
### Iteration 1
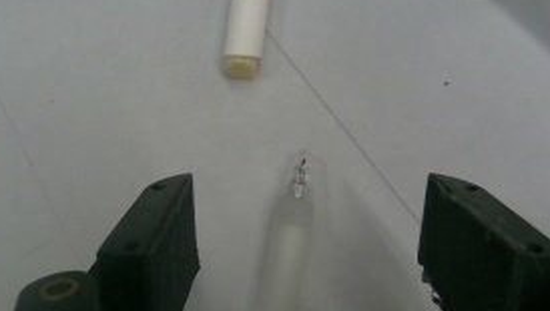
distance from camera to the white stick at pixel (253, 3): 14.8 cm.
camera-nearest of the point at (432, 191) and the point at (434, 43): The point at (432, 191).
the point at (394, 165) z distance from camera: 13.6 cm.

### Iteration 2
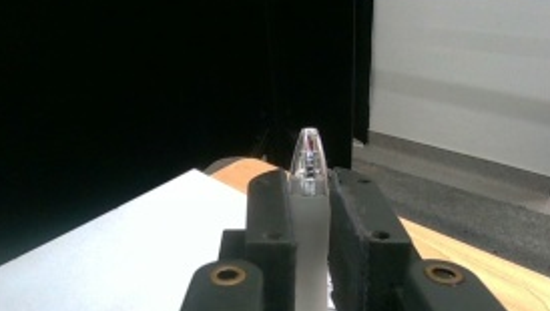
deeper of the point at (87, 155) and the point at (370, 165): The point at (370, 165).
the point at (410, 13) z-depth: 169.0 cm.

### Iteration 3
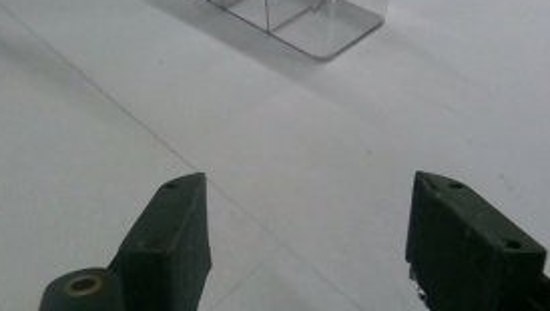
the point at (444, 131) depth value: 20.5 cm.

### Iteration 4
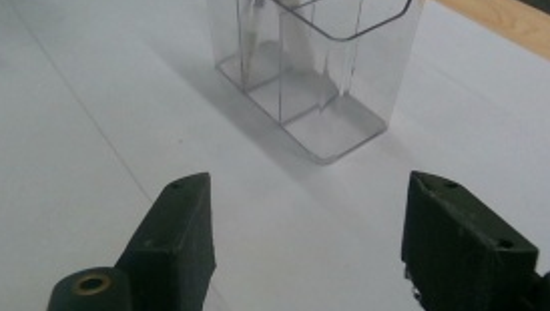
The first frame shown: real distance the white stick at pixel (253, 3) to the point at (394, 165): 7.1 cm.
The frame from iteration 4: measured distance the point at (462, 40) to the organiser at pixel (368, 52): 17.6 cm.
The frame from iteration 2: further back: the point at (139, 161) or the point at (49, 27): The point at (139, 161).
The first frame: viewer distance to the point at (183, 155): 14.2 cm.
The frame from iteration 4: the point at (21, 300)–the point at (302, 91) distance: 17.7 cm.
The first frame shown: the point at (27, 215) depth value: 13.8 cm.
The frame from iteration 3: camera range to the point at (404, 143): 20.1 cm.
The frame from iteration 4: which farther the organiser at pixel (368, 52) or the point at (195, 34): The point at (195, 34).
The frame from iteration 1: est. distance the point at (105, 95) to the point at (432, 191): 11.3 cm.
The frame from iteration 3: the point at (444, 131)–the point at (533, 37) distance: 9.7 cm.
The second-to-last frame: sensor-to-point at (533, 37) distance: 24.9 cm.
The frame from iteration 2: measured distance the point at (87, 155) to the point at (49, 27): 29.4 cm.
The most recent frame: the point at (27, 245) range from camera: 22.6 cm.
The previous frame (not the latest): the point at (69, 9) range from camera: 29.6 cm.
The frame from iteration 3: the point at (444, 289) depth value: 8.4 cm.
